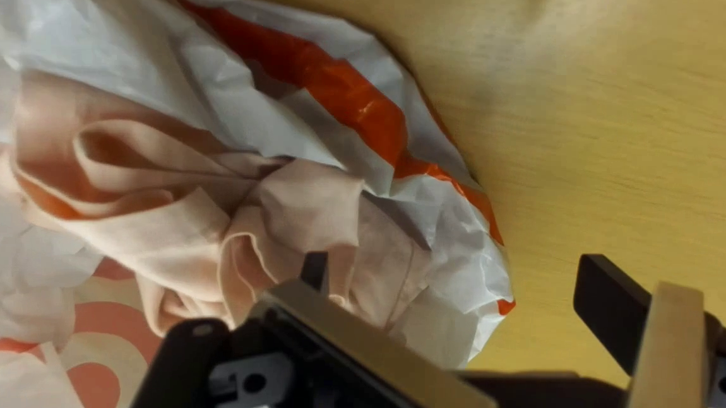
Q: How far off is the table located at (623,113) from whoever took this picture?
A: 0.21m
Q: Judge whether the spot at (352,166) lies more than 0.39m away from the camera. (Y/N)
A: N
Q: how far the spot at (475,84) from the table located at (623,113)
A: 0.07m
